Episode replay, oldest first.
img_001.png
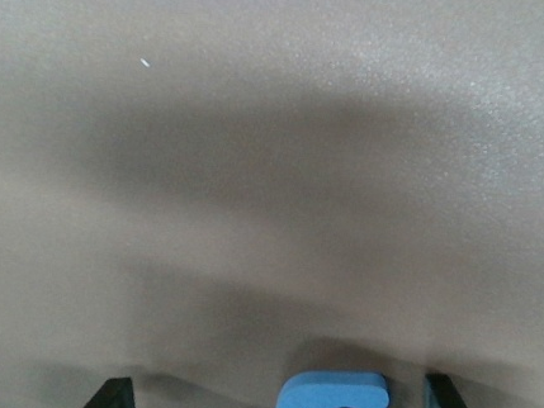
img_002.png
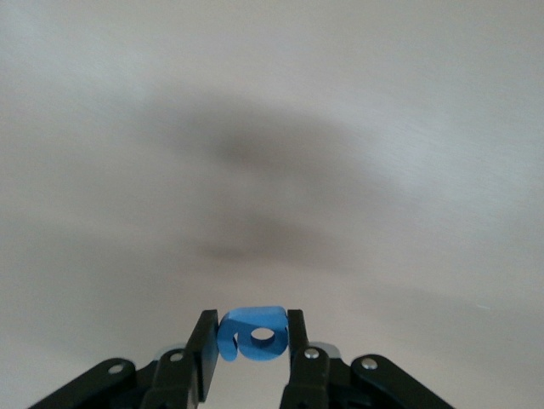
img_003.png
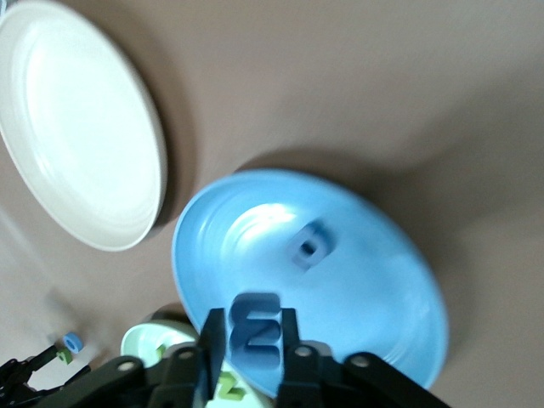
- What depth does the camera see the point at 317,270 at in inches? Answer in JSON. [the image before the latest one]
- {"result_in": 10.0}
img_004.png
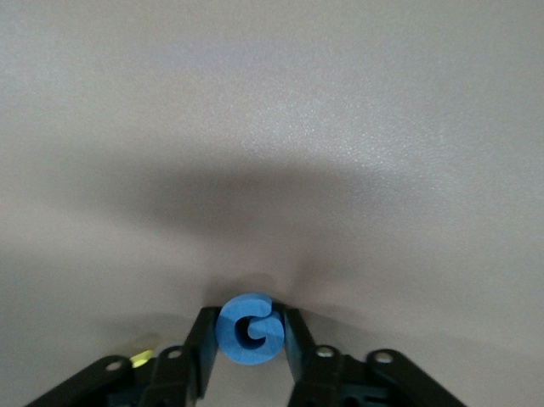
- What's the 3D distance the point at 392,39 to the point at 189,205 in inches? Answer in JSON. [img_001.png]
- {"result_in": 2.8}
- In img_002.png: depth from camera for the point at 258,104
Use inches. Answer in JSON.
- {"result_in": 9.3}
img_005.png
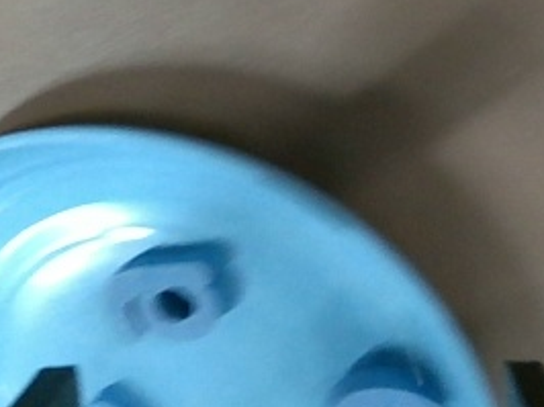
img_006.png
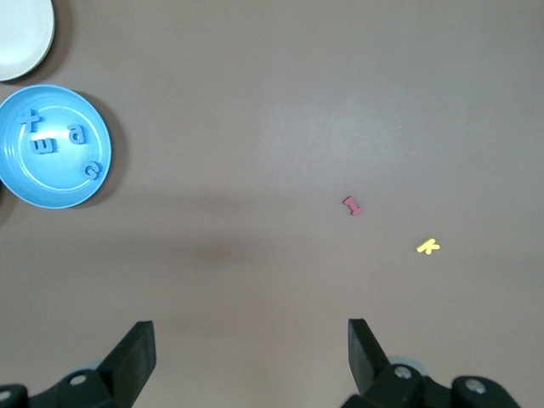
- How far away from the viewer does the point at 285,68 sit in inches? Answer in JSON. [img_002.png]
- {"result_in": 9.0}
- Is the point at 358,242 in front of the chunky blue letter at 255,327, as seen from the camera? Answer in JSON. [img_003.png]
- {"result": false}
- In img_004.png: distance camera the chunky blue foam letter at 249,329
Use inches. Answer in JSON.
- {"result_in": 5.5}
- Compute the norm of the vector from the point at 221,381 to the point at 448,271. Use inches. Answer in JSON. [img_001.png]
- {"result_in": 3.0}
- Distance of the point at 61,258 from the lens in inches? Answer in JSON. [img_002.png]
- {"result_in": 11.3}
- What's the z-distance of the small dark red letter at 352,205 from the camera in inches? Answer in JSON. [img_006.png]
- {"result_in": 21.8}
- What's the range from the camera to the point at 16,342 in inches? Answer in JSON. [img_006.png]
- {"result_in": 23.9}
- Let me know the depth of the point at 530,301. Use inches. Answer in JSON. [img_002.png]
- {"result_in": 9.2}
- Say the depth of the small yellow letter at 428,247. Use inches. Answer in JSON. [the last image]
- {"result_in": 22.1}
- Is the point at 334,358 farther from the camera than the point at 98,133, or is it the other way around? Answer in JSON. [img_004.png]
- {"result": "point at 98,133"}
